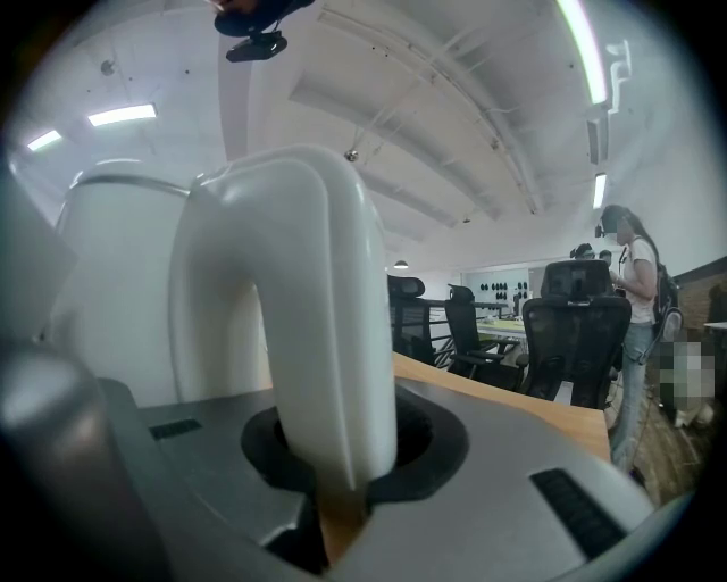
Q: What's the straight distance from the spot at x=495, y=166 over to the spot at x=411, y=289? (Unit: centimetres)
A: The distance of the spot at x=495, y=166 from the spot at x=411, y=289 is about 351.4cm.
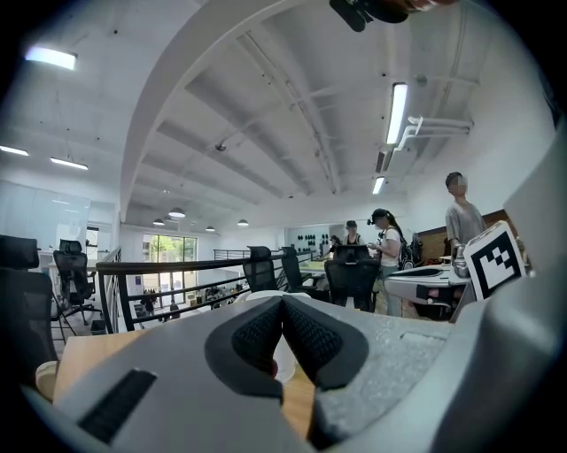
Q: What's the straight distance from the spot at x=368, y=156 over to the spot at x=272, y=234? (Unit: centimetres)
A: The distance of the spot at x=368, y=156 from the spot at x=272, y=234 is about 480.3cm.
